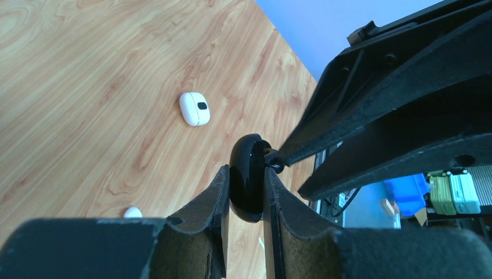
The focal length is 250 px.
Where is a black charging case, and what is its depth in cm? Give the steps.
Position in the image: (248, 157)
Edge pixels: (241, 218), (254, 133)
Size in pixels = √((254 − 241)² + (218 − 133)²) = 86 px
Physical size ≈ 5.0 cm
Depth = focal length × physical size / size in pixels = 250 × 5.0 / 86 = 14.5 cm
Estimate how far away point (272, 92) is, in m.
0.594
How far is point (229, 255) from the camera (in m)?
0.379
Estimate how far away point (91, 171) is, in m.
0.278
